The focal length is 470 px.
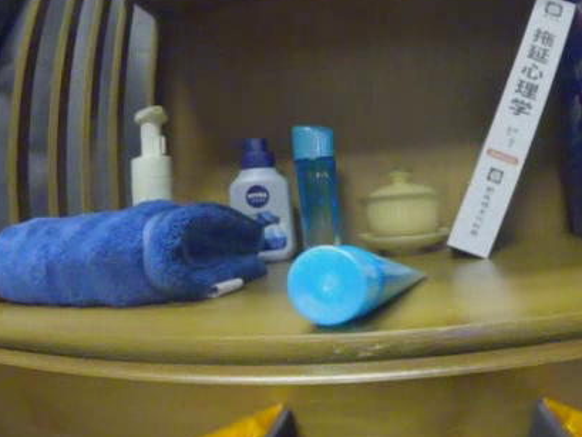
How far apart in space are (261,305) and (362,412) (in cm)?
10.4

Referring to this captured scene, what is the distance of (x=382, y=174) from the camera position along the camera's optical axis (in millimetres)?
509

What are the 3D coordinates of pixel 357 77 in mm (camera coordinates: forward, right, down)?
(515, 70, -187)

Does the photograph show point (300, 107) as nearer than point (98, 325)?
No

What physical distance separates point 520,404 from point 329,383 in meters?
0.066

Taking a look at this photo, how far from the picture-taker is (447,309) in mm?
180

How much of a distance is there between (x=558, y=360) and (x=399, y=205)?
0.946 feet

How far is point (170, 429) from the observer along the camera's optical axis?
162 millimetres

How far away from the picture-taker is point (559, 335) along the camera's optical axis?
5.54 inches

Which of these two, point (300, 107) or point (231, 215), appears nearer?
point (231, 215)

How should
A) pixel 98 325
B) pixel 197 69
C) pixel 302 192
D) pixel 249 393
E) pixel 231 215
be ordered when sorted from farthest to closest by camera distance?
pixel 197 69
pixel 302 192
pixel 231 215
pixel 98 325
pixel 249 393

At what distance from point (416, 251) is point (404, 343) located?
0.265 m

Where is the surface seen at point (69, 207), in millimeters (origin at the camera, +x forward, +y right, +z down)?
(408, -213, -14)

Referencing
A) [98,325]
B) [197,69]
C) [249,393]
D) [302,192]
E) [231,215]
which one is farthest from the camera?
[197,69]

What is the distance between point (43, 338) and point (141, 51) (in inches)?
18.36

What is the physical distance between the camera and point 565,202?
17.07 inches

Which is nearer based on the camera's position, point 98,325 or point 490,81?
point 98,325

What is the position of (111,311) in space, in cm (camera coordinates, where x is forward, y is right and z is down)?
(24.7, -10.4, 5.7)

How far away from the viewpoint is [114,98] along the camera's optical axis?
475 millimetres

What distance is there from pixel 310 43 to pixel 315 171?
20.7 cm

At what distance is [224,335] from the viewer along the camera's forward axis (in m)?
0.177

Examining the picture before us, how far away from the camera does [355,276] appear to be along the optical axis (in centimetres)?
16.8

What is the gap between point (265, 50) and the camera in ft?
1.777
